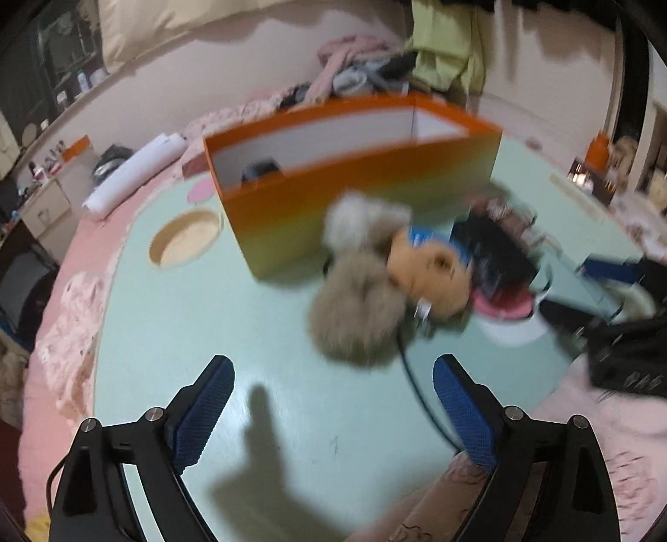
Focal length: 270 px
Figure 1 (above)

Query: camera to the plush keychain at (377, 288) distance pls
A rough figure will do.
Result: 12cm
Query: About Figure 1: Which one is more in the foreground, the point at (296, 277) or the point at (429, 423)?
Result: the point at (429, 423)
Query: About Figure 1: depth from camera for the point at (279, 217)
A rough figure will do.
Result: 15cm
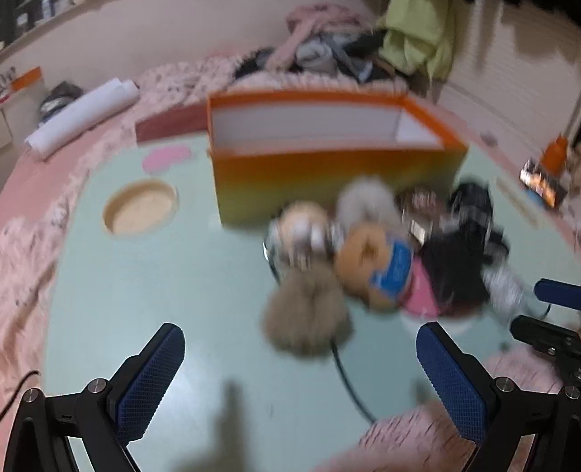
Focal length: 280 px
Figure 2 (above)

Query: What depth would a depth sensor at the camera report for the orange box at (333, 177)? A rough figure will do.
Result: 26cm
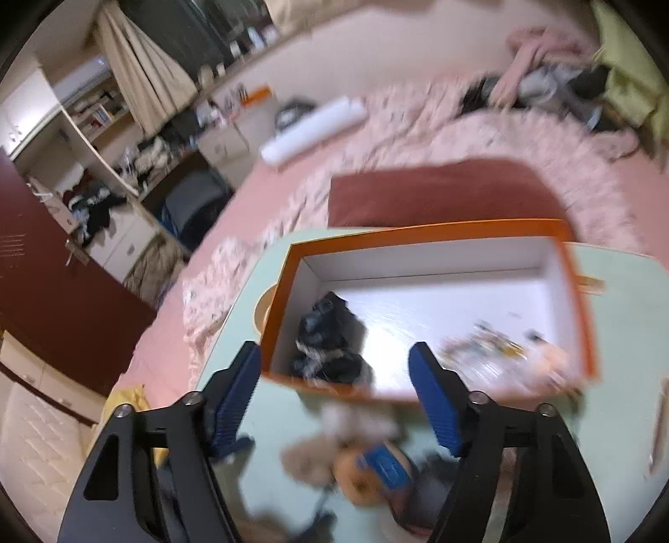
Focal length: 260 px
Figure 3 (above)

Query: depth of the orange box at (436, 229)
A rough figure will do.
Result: 18cm
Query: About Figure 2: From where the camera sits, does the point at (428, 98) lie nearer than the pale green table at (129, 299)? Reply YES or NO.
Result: NO
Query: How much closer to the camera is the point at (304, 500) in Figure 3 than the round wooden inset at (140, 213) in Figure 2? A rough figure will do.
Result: 11cm
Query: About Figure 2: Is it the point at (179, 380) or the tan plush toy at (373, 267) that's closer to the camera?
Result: the point at (179, 380)
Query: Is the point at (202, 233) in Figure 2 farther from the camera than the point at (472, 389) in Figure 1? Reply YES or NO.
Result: YES
